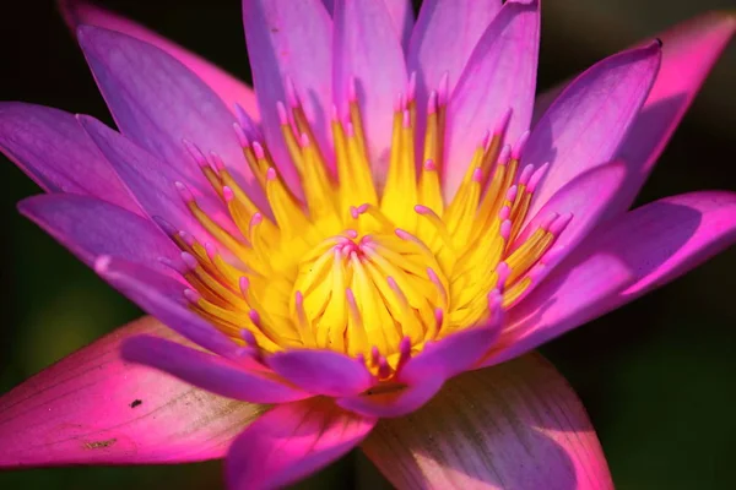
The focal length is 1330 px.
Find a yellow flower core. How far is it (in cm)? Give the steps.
Location: (364, 241)
Edge pixels: (188, 263), (567, 219)
Span in pixels = √((567 − 188)² + (263 − 219)²) = 382 px
Real span ≈ 4.3 cm
Distance = focal length × real span / span in pixels = 1330 × 4.3 / 382 = 15.0 cm
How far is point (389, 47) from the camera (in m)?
0.153
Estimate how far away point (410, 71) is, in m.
0.155
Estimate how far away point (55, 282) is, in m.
0.188
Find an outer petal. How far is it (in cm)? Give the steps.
Location: (163, 104)
Edge pixels: (80, 28), (266, 205)
Span in pixels = √((266 − 80)² + (205 − 28)²) = 257 px
Real span ≈ 2.9 cm
Distance = focal length × real span / span in pixels = 1330 × 2.9 / 257 = 15.0 cm
